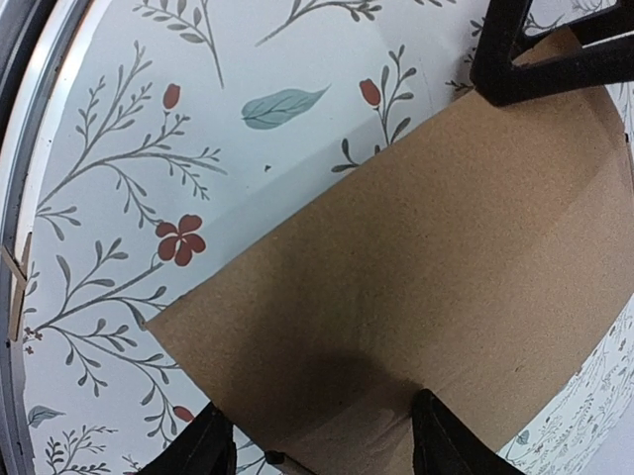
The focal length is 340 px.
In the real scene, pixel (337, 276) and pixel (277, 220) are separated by 4.3 centimetres, point to point.
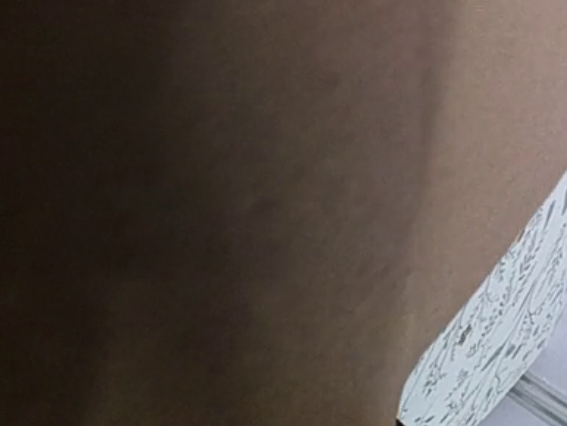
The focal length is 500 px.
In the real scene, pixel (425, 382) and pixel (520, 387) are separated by 42.4 centimetres, point to point.
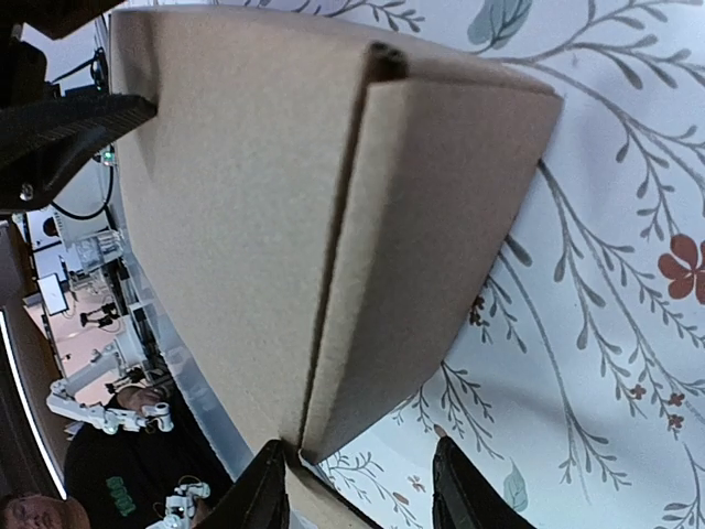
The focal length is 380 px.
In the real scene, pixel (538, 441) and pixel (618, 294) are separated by 5.3 centimetres, point to point.
